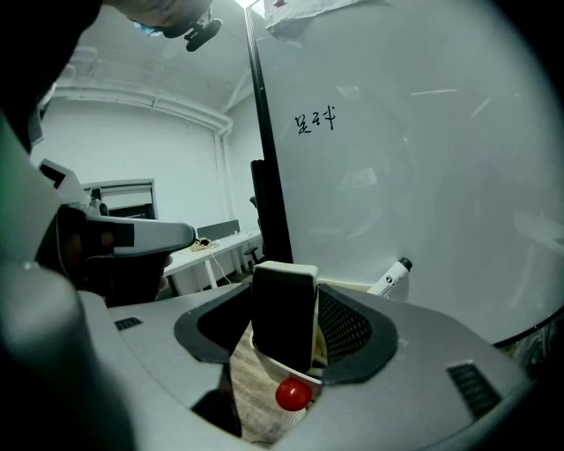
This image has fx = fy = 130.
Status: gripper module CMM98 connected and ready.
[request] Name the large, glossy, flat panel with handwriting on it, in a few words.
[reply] A whiteboard.
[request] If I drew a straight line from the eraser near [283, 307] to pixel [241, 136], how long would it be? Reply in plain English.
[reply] Roughly 281 cm.
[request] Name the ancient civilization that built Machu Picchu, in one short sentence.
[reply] Machu Picchu was built by the Inca.
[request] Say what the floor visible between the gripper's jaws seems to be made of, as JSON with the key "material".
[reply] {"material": "wood or wood-look flooring"}
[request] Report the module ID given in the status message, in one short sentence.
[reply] The module ID is CMM98.
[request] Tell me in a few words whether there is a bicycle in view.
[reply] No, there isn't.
